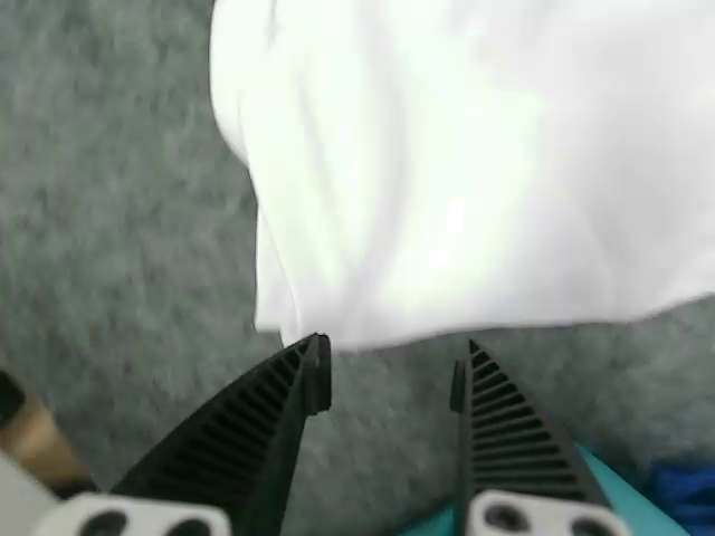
[request] whats closer to the camera the spot at pixel 53,199 or the spot at pixel 656,467
[reply] The spot at pixel 53,199.
[request] please estimate depth for the spot at pixel 363,132
[reply] Approx. 5.9 inches.
[request] Nearer to camera: the spot at pixel 21,319, or the spot at pixel 380,514?
[reply] The spot at pixel 21,319.
